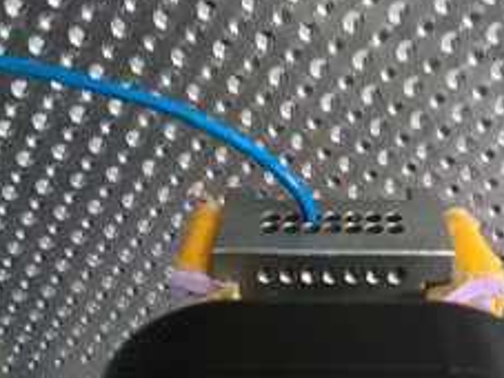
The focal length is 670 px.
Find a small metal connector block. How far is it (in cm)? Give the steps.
Location: (371, 252)
Edges: (214, 250), (451, 250)
Span in the image = 451 - 214 = 237 px
Physical span ≈ 4.0 cm
Depth = focal length * physical span / span in the image = 670 * 4.0 / 237 = 11.3 cm
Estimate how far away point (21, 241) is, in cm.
38.2
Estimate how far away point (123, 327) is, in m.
0.432
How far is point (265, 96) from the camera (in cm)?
32.1
